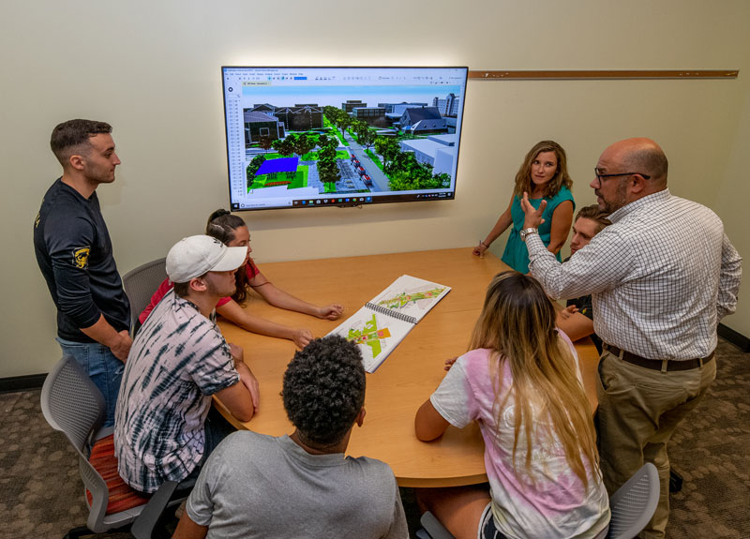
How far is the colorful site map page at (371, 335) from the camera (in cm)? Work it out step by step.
Endpoints: (413, 323), (366, 371)
Real size ≈ 30.0 cm
Size in the image = sqrt((413 - 366)^2 + (371 - 323)^2) = 67 px
Focal length ≈ 470 px
Distance = focal length * real size / size in the image = 470 * 30.0 / 67 = 210.4 cm
